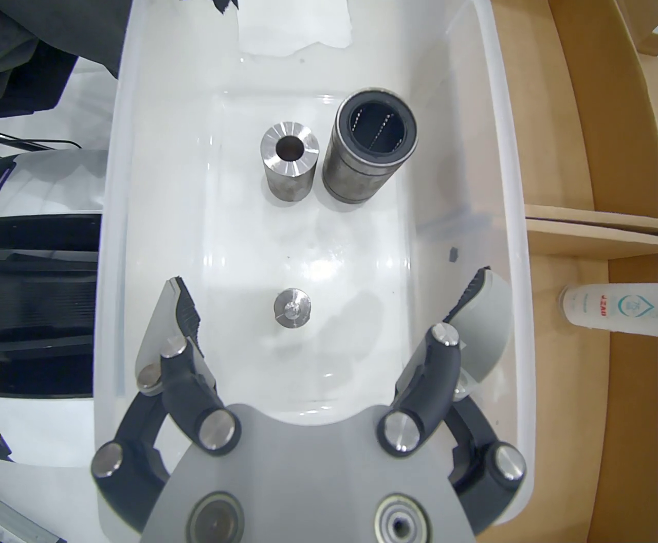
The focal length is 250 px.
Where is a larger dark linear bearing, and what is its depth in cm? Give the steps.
Position in the image: (376, 130)
Endpoints: (336, 117), (393, 172)
Apparent span = √((393 − 336)² + (172 − 117)²) = 79 px
Physical span ≈ 4.7 cm
Depth = focal length × physical span ÷ apparent span = 250 × 4.7 ÷ 79 = 14.9 cm
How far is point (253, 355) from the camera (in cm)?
19.3
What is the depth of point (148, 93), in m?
0.119
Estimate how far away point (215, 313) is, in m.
0.192
